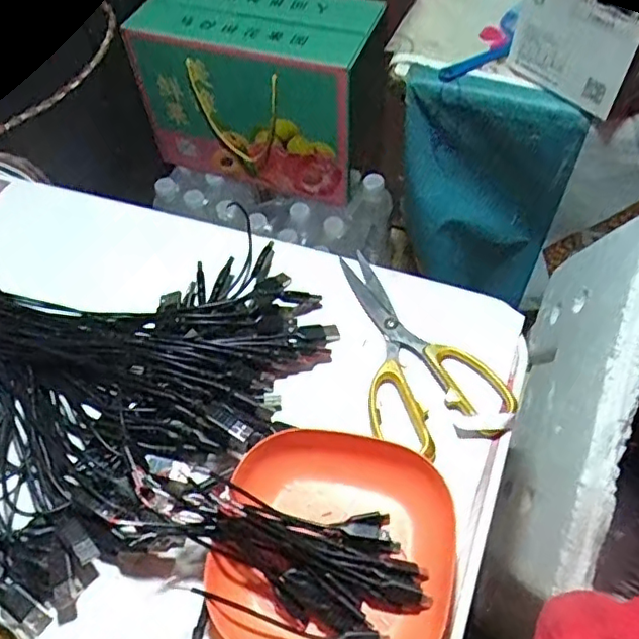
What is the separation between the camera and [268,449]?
40.4cm

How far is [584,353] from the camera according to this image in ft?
1.796

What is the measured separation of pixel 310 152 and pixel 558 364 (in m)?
0.449

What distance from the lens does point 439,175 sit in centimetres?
70.0

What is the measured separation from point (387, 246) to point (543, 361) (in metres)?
0.518

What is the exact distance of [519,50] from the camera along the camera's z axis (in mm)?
597

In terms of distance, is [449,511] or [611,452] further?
[611,452]

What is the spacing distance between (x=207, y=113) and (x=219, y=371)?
0.557 metres

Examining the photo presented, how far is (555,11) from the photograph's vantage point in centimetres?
53.2

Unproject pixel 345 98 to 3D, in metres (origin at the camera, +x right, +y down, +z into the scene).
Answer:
(0.032, -0.273, 0.764)

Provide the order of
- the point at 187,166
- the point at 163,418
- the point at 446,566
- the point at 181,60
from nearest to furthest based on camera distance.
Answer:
the point at 446,566 → the point at 163,418 → the point at 181,60 → the point at 187,166

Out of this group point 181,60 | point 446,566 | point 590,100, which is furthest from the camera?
point 181,60

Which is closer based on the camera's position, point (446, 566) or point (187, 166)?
point (446, 566)

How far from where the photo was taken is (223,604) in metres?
0.357

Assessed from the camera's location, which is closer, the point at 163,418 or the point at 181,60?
the point at 163,418

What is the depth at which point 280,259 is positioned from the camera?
53.0cm

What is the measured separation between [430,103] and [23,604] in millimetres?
547

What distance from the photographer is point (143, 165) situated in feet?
3.142

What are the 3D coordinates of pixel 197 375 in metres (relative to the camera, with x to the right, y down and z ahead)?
(-0.085, 0.039, 0.430)

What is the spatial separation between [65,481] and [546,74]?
0.537 meters

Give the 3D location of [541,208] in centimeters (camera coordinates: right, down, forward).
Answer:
(24.8, -12.4, 69.7)

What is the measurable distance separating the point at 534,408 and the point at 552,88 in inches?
12.15

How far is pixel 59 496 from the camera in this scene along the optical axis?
405 millimetres
